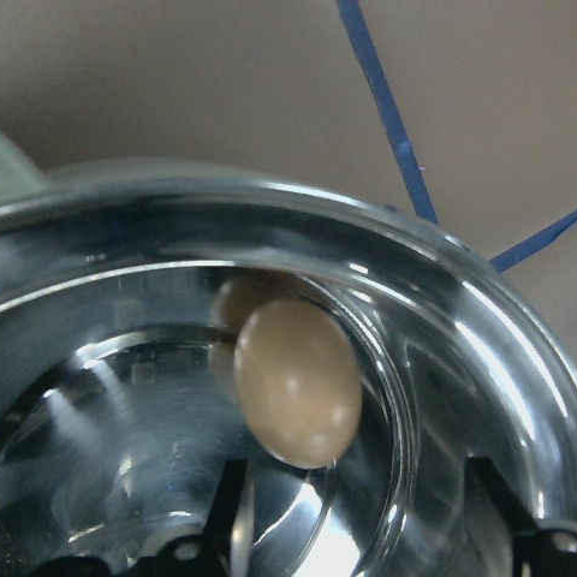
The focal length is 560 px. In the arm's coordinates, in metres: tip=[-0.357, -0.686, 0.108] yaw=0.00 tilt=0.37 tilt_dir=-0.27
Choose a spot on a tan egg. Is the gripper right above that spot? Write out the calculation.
Tan egg: pixel (298, 379)
Where the gripper would land: (326, 453)
Gap right in the image ≈ -0.007 m
Gap up in the image ≈ 0.024 m
Image right, in the arm's axes = (cos(yaw), sin(yaw)) = (cos(0.00), sin(0.00)) = (1.000, 0.000)
Image up, in the arm's axes = (-sin(yaw), cos(yaw)) = (0.000, 1.000)
Move = gap right · image right + gap up · image up = -0.007 · (1.000, 0.000) + 0.024 · (0.000, 1.000) = (-0.007, 0.024) m
Goal = tip + move = (-0.357, -0.686) + (-0.007, 0.024) = (-0.364, -0.662) m
Distance to move = √((-0.007)² + 0.024²) = 0.025 m
Lined up (within 0.02 m)? 0.025 ≥ 0.02, so no
